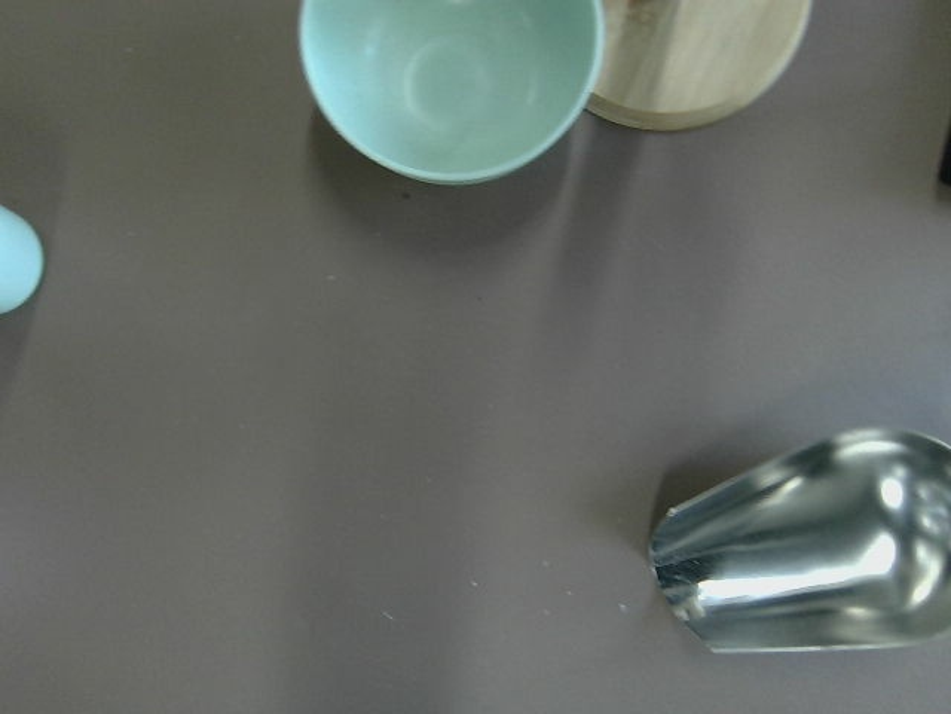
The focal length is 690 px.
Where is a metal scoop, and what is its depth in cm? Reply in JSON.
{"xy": [803, 543], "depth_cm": 32.4}
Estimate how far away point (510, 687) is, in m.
0.346
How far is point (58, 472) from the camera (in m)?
0.360
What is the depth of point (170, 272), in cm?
36.2
